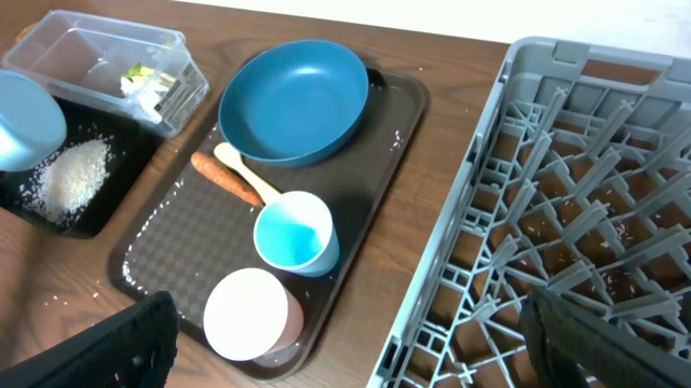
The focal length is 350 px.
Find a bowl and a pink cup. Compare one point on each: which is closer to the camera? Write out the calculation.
Bowl: at (294, 98), depth ≈ 50.9 cm
Pink cup: at (253, 312), depth ≈ 30.5 cm
Comparison: 30.5 < 50.9
Answer: pink cup
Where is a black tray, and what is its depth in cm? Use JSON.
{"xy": [176, 257], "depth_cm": 43.9}
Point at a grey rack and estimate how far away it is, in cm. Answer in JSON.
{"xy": [565, 215], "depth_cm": 35.5}
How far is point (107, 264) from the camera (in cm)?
45.4
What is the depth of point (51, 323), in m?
0.44
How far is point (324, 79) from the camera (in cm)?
50.6
